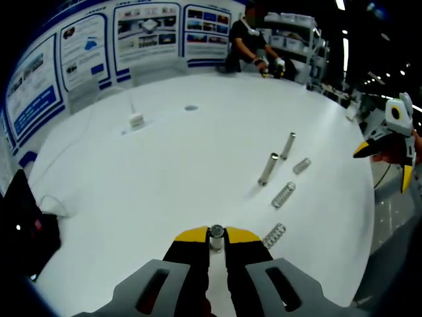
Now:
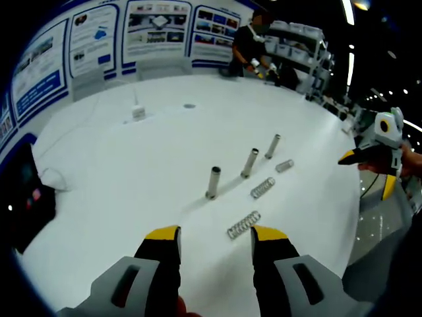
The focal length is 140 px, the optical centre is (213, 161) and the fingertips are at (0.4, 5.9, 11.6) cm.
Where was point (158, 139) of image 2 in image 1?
[161, 149]
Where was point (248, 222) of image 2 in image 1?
[273, 237]
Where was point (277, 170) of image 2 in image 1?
[295, 172]
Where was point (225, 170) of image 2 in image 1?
[240, 178]
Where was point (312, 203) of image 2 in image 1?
[333, 203]
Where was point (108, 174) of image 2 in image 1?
[110, 194]
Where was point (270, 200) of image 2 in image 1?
[292, 207]
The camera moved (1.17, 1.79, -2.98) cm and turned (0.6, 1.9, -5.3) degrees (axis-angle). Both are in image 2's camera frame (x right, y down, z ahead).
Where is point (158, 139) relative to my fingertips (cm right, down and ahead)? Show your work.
Same point in image 1: (161, 149)
Lens distortion: small
Corrected for the turn = (161, 149) rotated by (-0.6, -1.9, 5.3) degrees = (157, 145)
Disparity in y = 145 - 139 = 6 px, too small to triangulate
Depth ~ 28.5 cm
Right of the camera ~ -11.9 cm
Down from the camera ~ -4.8 cm
Offset = (right, down, depth) - fingertips = (-11.9, -4.8, 28.5) - (0.4, 5.9, 11.6) = (-12.3, -10.7, 16.9) cm
Between the fingers? no
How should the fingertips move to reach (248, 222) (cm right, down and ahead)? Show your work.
Same point in image 1: (273, 237)
Lens distortion: too large to triangulate
Depth ~ 17.2 cm
Right of the camera ~ 4.8 cm
Down from the camera ~ 8.1 cm
Offset = (right, down, depth) - fingertips = (4.8, 8.1, 17.2) - (0.4, 5.9, 11.6) = (4.4, 2.2, 5.6) cm
Between the fingers? no
